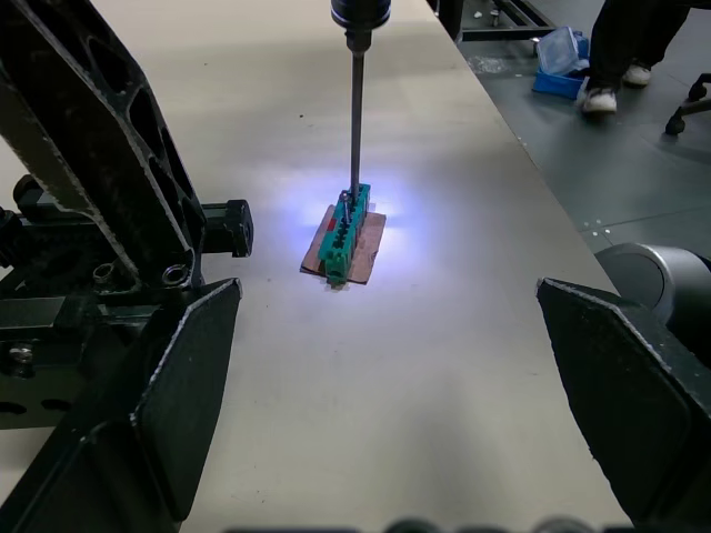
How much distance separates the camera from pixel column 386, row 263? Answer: approx. 0.176m
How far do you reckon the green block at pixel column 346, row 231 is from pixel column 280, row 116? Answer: approx. 0.116m
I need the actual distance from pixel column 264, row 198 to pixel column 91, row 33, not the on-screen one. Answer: approx. 0.132m
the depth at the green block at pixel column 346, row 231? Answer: approx. 0.172m
